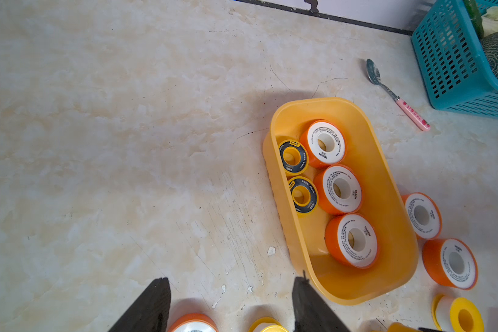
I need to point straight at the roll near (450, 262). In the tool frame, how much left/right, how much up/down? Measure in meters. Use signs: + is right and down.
(+0.353, +0.172)
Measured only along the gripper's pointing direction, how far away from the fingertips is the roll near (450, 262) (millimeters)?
166
